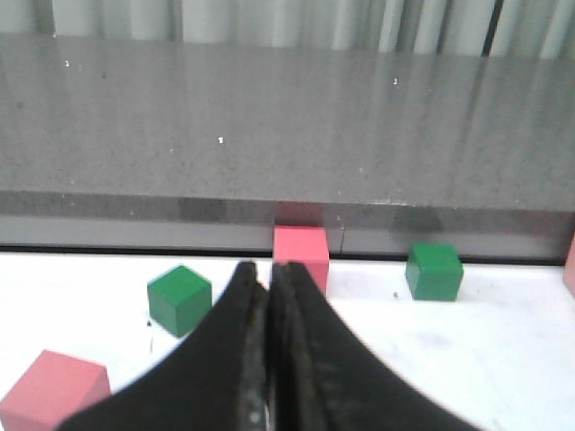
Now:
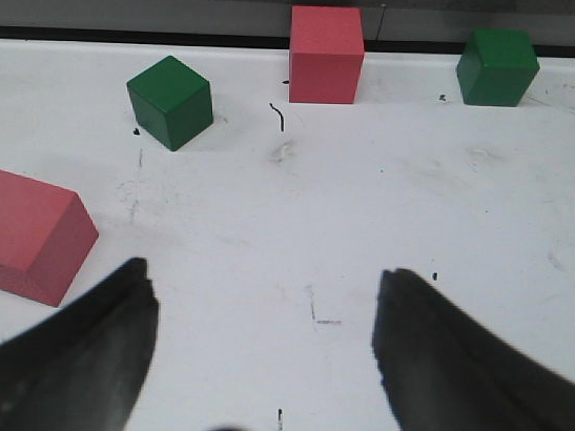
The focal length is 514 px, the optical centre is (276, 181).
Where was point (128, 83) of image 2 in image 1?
[148, 283]
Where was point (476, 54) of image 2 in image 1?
[415, 261]
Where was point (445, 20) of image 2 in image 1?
[390, 237]
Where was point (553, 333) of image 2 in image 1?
out of view
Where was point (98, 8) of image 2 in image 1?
[126, 232]
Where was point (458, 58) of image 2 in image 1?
[404, 264]
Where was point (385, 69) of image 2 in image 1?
[348, 273]
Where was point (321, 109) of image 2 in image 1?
hidden
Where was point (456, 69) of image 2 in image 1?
[405, 273]
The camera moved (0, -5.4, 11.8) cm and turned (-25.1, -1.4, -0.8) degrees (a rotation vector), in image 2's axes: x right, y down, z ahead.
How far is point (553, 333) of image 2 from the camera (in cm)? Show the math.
Same point in image 1: out of view, so can't triangulate
Depth ≈ 35.8 cm
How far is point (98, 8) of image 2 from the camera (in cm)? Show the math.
Same point in image 1: (126, 232)
Lens distortion: small
Corrected for the turn = (126, 232) rotated by (25.1, 1.4, 0.8) degrees = (133, -2)
Shift in x = 133 − 98 = 35 px
Pixels from centre = 133 − 276 = -143 px
Depth = (focal length × move right − pixels from centre × move ahead) / shift = (514 × 0 − (-143) × 11.8) / 35 = (0 − (-1687.4)) / 35 = 1687.4 / 35 = 48.2 cm
